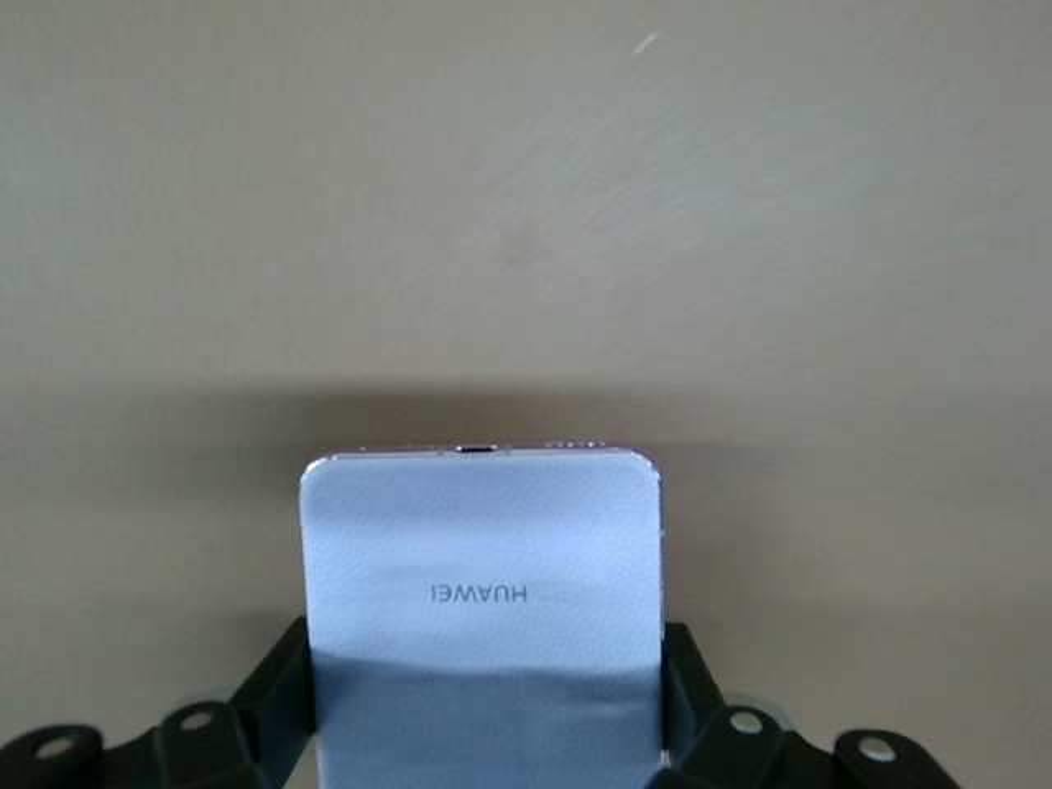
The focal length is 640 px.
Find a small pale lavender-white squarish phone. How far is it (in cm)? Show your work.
Position in the image: (484, 579)
Opposite edges: (308, 617), (661, 617)
Span in pixels = 661 - 308 = 353 px
Real span ≈ 7.0 cm
Distance from the camera = focal length * real span / span in pixels = 640 * 7.0 / 353 = 12.7 cm
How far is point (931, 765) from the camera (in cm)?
9.6
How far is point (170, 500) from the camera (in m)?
0.17
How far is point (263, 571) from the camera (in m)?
0.17
